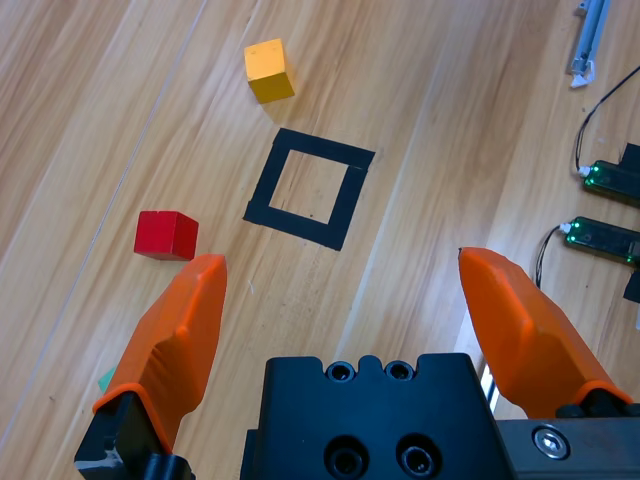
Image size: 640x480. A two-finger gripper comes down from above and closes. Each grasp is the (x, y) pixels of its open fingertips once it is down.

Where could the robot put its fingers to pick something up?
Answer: [[254, 105], [290, 52]]

